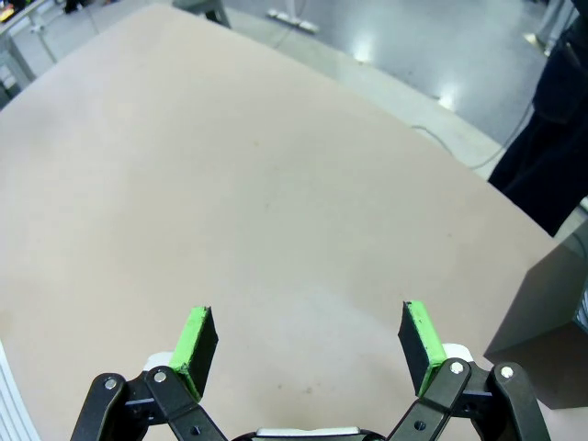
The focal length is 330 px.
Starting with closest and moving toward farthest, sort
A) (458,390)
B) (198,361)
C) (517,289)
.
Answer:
(458,390)
(198,361)
(517,289)

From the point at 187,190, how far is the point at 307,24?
229.9 cm

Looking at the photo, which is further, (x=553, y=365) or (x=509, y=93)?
(x=509, y=93)

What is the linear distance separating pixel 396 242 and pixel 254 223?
15.0 cm

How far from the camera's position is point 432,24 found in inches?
83.12

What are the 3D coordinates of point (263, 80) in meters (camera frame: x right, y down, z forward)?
(-0.047, -0.222, 0.474)

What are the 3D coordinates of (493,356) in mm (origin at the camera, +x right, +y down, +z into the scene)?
(182, 117, 253)

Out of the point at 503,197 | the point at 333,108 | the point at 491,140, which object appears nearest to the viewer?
the point at 503,197

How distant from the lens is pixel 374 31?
2068 mm

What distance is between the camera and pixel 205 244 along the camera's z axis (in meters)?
0.350

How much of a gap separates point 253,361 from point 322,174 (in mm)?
217

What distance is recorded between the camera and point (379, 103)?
5.685 ft

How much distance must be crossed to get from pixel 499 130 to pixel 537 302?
170.8 centimetres

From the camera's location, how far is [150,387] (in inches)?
3.21

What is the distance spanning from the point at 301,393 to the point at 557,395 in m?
0.240

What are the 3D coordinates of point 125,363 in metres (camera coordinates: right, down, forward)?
(-0.173, 0.139, 0.293)

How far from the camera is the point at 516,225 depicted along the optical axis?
0.327 m

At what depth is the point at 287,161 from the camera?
15.48 inches

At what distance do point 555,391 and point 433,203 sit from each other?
0.782ft

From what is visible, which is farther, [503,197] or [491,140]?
[491,140]

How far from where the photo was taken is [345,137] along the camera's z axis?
0.404 m

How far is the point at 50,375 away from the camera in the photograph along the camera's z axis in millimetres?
286
